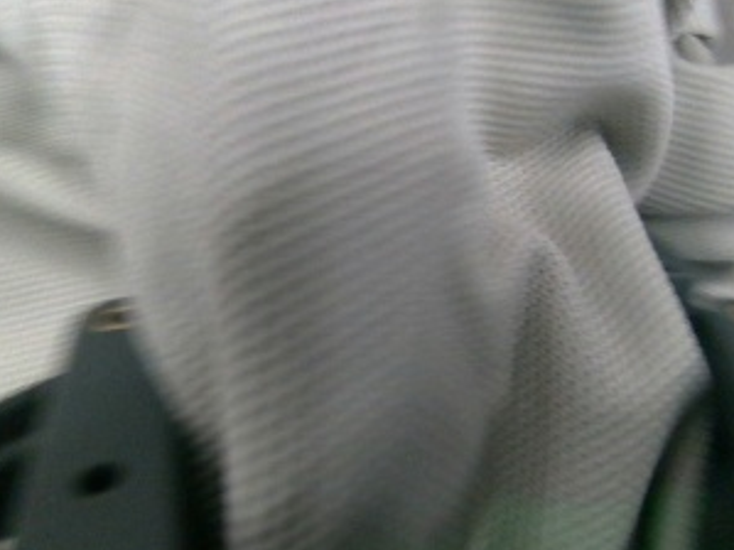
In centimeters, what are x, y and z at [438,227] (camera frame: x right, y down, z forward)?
(0.8, -0.6, 6.3)

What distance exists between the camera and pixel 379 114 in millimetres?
62

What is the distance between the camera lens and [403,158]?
62 mm

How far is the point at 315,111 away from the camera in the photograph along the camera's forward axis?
61 mm

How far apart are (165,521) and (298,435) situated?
0.051ft

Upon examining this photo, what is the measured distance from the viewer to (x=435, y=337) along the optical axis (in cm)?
6.3

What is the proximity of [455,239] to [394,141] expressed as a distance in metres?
0.014

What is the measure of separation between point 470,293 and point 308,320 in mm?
20

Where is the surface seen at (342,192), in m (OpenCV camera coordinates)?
(-0.003, -0.009, 0.061)

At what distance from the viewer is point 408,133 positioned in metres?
0.062

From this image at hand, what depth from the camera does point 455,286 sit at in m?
0.064

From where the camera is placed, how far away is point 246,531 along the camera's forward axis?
0.204 feet

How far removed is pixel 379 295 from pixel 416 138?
19 millimetres

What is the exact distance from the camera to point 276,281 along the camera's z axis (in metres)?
0.060

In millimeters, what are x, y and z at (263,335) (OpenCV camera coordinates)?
(-11, 7, 59)

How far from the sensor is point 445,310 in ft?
0.208

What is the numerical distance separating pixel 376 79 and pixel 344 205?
0.60 inches

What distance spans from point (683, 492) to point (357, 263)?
5.2cm
